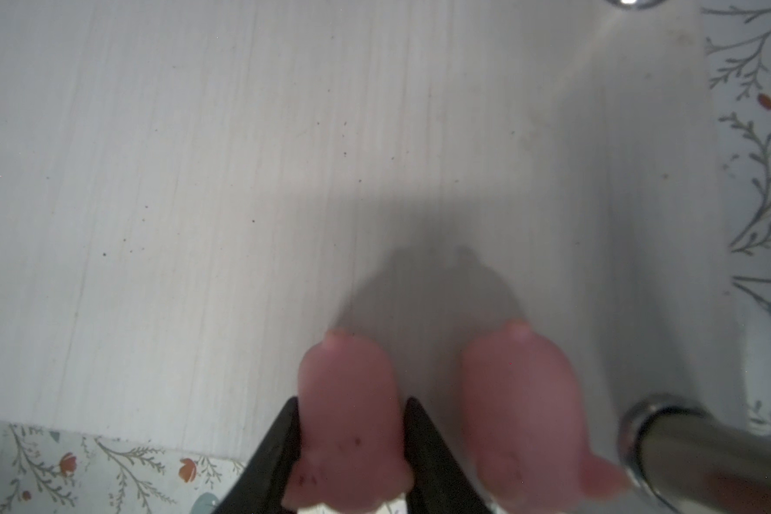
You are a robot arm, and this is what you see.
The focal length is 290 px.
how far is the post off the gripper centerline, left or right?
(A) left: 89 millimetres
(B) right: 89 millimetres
(B)
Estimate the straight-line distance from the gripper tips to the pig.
19 millimetres
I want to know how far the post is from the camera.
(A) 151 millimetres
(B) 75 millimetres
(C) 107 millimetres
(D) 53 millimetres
(B)
